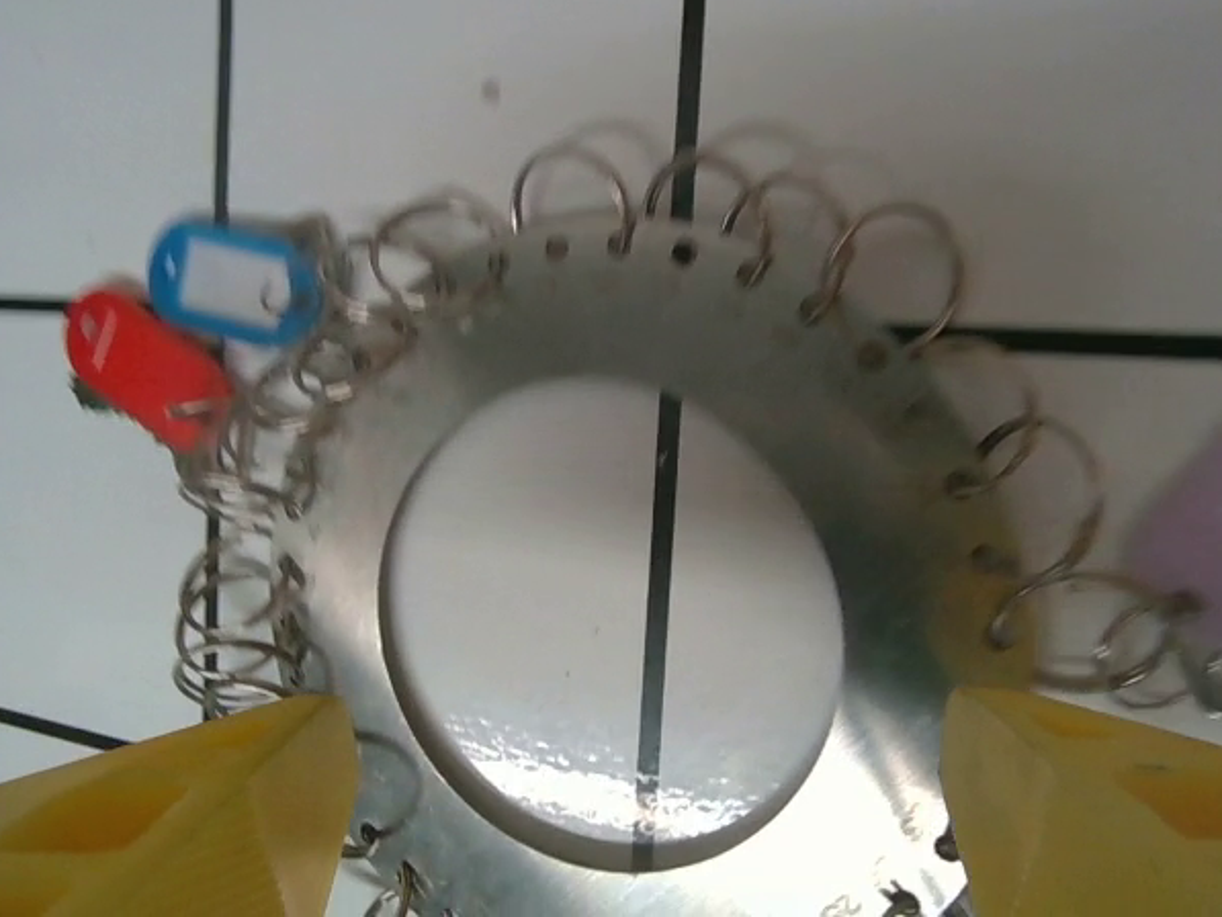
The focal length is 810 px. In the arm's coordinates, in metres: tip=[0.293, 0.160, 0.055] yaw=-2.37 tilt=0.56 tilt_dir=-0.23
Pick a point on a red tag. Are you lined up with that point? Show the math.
Red tag: at (148, 369)
Where the gripper would land: (731, 636)
Offset right in the picture ≈ -0.122 m
Offset up in the picture ≈ 0.051 m
Picture right, in the arm's axes = (cos(yaw), sin(yaw)) = (cos(-2.37), sin(-2.37)) = (-0.717, -0.697)
Picture up, in the arm's axes = (-sin(yaw), cos(yaw)) = (0.697, -0.717)
Move = offset right × picture right + offset up × picture up = -0.122 × (-0.717, -0.697) + 0.051 × (0.697, -0.717) = (0.123, 0.048) m
Target = tip + move = (0.293, 0.160) + (0.123, 0.048) = (0.416, 0.208) m
Distance to move = √(0.123² + 0.048²) = 0.132 m
Lined up (within 0.02 m)? 0.132 ≥ 0.02, so no
